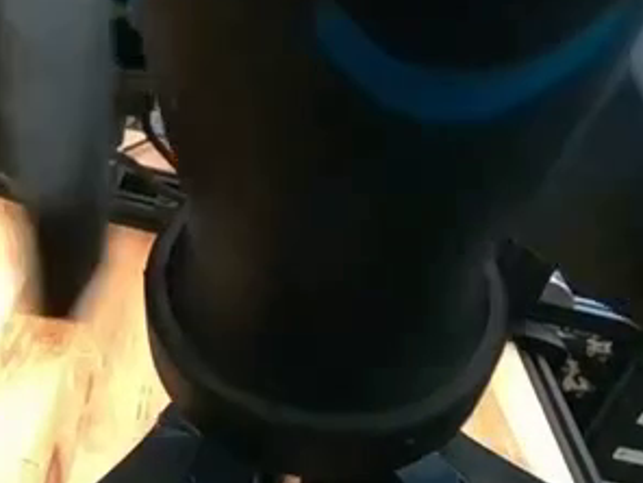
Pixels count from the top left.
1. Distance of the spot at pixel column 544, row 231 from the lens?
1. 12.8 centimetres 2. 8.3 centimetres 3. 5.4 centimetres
2
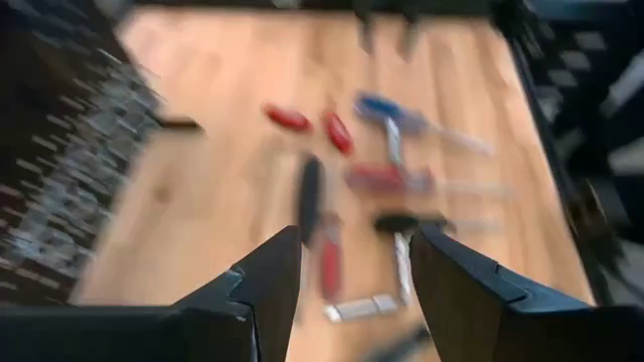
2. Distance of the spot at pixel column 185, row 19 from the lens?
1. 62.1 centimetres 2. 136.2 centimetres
1
